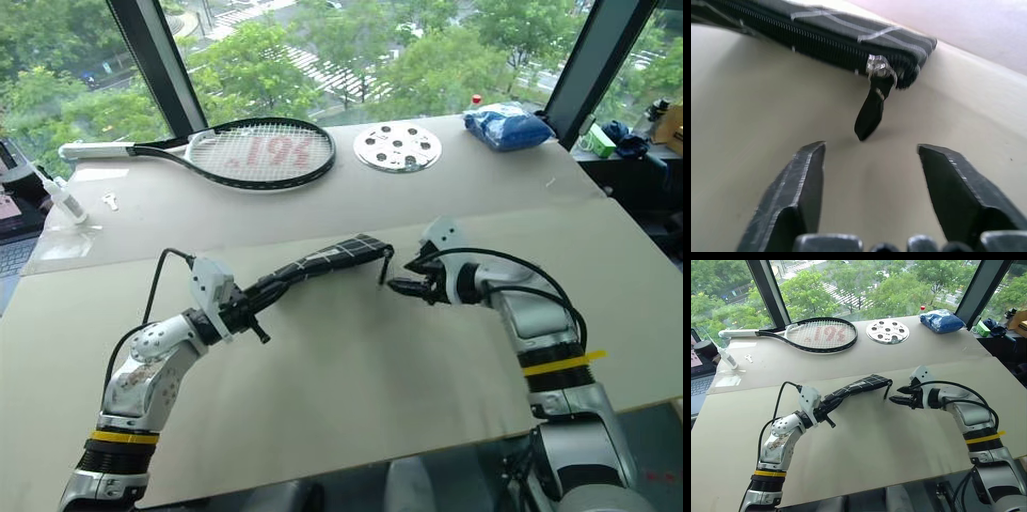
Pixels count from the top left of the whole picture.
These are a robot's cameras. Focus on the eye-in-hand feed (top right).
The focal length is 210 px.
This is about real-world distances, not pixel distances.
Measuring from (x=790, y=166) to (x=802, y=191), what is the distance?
0.012 meters

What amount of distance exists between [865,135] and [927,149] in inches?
1.81

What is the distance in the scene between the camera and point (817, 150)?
0.082m

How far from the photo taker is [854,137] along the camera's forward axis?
0.135 metres

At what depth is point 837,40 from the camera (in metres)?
0.103

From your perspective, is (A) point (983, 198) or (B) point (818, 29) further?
(B) point (818, 29)

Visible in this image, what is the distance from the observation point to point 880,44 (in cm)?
10.3

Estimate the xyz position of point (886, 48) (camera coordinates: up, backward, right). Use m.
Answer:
(0.038, -0.102, 0.015)

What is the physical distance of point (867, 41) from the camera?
0.104 m

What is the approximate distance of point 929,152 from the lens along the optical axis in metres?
0.091

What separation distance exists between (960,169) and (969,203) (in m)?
0.012

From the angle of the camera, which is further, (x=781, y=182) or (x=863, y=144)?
(x=863, y=144)

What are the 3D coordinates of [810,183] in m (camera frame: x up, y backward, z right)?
(-0.019, -0.068, -0.015)

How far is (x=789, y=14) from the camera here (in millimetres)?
118

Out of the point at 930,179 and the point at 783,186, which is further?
the point at 930,179

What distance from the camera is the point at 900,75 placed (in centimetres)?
10.3

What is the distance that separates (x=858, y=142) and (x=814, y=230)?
72 millimetres

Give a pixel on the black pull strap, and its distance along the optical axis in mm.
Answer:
[870, 114], 121 mm
